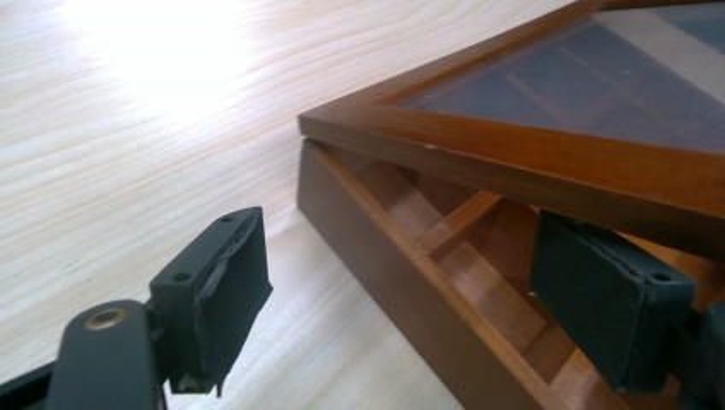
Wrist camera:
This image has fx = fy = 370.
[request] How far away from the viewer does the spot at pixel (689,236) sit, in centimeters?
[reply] 6.9cm
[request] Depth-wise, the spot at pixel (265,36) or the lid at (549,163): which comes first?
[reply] The lid at (549,163)
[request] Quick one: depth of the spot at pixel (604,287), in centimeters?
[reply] 7.3cm
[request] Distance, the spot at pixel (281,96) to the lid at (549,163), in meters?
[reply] 0.191m
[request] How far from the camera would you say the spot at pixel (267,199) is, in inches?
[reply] 7.7in
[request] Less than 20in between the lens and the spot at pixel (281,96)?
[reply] Yes
